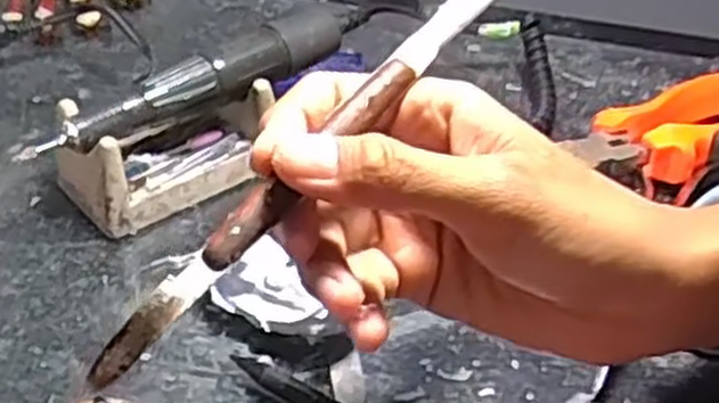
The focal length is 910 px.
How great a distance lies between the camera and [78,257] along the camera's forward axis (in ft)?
1.261

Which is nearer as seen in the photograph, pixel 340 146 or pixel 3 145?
pixel 340 146

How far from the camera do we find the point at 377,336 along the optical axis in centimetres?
23.6

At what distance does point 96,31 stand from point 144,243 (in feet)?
0.666

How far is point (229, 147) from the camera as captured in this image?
43.5 centimetres

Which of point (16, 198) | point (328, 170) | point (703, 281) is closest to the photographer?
point (328, 170)

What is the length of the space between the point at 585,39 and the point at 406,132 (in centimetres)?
32.7

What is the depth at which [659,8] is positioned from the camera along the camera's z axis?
103.0 cm

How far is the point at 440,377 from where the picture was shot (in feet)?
1.110

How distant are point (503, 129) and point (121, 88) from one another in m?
0.301

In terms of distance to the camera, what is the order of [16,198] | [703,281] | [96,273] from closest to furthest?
1. [703,281]
2. [96,273]
3. [16,198]

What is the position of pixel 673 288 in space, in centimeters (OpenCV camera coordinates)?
(8.4, 2.4, 25.2)

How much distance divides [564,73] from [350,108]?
0.297m

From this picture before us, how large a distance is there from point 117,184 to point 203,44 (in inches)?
7.57

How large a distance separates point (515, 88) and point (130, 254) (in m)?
0.236

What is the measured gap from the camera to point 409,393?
0.332m

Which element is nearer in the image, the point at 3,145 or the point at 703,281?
the point at 703,281

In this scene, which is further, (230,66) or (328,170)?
(230,66)

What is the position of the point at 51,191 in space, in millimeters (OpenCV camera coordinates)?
(-146, -5, 421)

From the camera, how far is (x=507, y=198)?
9.19 inches

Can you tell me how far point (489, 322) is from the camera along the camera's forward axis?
28.2 centimetres

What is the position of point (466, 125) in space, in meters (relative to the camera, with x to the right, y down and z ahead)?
(0.030, -0.021, 0.259)

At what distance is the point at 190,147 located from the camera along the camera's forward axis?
16.94 inches
